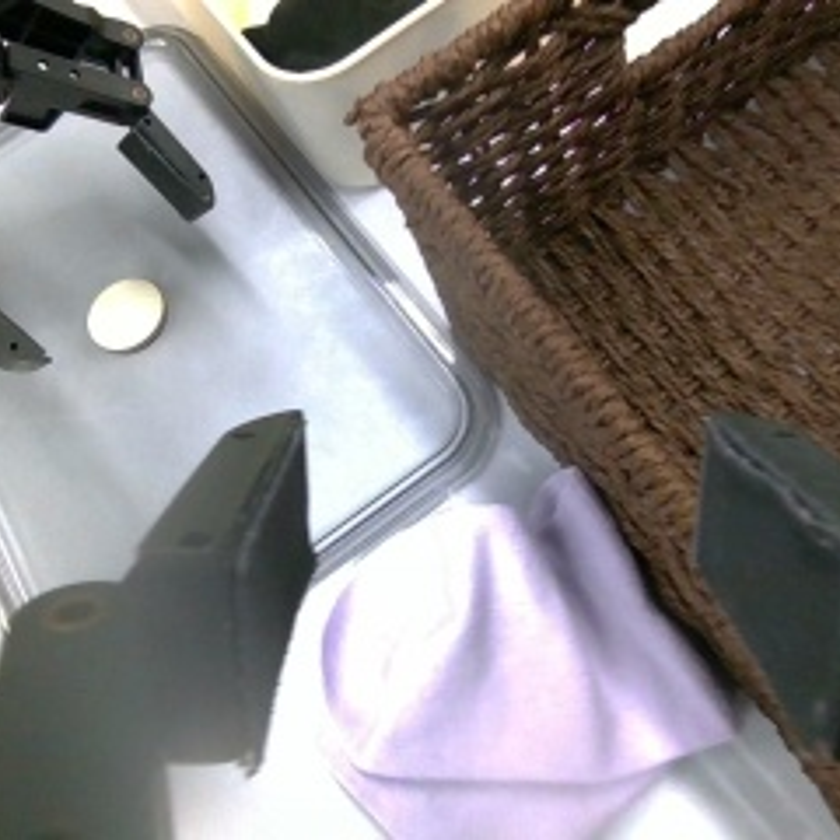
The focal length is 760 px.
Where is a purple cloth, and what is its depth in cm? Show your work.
Position in the image: (523, 694)
Endpoints: (341, 783), (642, 590)
Apparent size = √((642 − 341)² + (783 − 590)²) = 358 px
Real size ≈ 12.0 cm
Depth = focal length × real size ÷ apparent size = 760 × 12.0 ÷ 358 = 25.5 cm
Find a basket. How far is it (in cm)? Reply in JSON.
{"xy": [810, 222], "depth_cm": 29.4}
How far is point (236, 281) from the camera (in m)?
0.332
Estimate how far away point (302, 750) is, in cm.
25.9
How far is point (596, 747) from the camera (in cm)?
24.4
